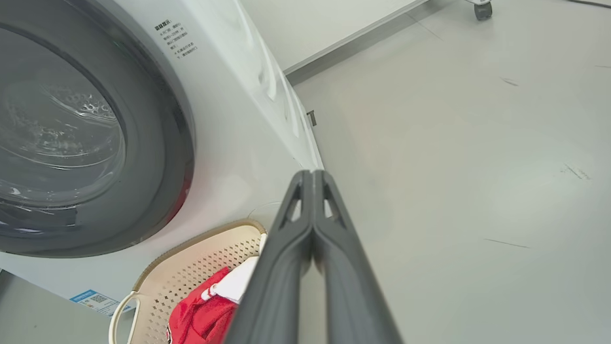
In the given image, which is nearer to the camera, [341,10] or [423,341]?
[423,341]

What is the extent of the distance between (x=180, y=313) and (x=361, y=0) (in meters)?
0.98

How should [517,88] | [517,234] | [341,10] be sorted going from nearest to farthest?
[517,234]
[517,88]
[341,10]

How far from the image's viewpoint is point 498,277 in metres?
0.47

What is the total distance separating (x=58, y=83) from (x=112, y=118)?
0.243 ft

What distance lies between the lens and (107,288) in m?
0.68

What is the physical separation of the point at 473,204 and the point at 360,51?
0.76 m

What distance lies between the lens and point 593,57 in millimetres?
662

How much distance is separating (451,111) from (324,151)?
321 mm

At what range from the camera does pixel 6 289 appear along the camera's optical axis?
1212 millimetres

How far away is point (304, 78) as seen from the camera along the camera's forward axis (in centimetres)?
121.3

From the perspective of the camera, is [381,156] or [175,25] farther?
[381,156]

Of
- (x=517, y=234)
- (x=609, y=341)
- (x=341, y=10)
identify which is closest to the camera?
(x=609, y=341)

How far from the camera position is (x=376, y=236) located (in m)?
0.62

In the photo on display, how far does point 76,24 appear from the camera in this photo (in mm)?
343

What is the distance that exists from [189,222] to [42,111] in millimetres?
278

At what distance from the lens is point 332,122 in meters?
0.94

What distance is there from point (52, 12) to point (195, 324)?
1.424 ft

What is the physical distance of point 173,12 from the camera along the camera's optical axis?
387mm

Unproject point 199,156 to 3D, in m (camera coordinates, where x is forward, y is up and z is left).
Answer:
(0.508, 0.024, 0.169)

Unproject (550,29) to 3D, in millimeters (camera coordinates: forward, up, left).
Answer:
(776, 345, -594)

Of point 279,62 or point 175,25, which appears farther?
point 279,62

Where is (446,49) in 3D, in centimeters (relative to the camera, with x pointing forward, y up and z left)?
(91.8, 34.7, -39.8)
